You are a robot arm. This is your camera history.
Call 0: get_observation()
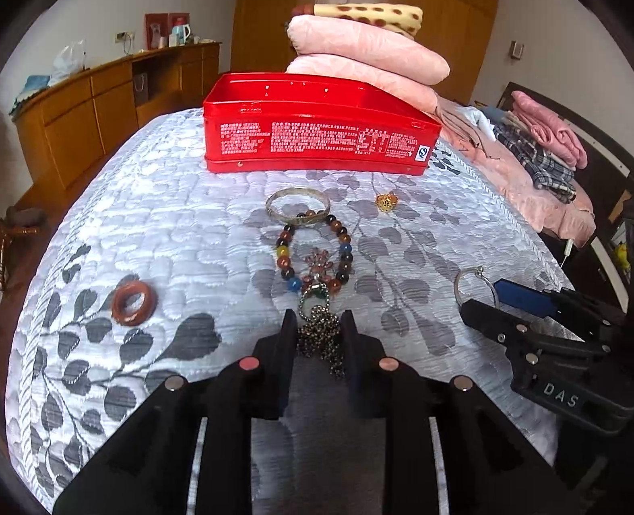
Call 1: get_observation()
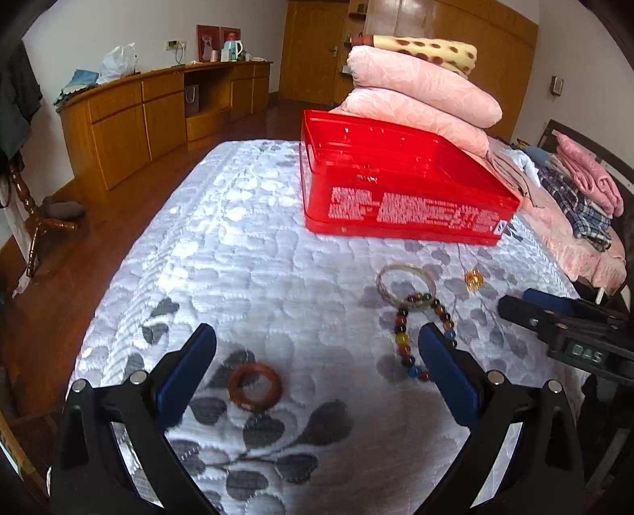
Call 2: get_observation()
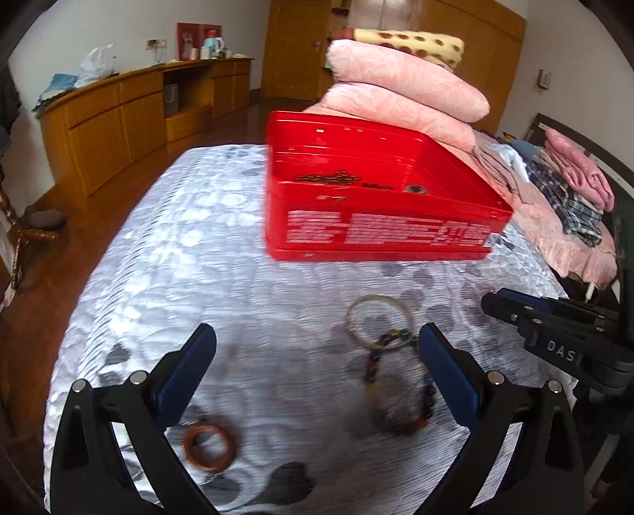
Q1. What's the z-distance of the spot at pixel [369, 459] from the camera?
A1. 98mm

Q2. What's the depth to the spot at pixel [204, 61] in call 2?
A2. 1332mm

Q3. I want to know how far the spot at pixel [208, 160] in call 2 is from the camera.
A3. 304mm

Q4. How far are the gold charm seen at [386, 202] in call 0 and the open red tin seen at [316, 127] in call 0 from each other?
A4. 90mm

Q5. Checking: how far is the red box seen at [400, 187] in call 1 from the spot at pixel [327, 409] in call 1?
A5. 170mm

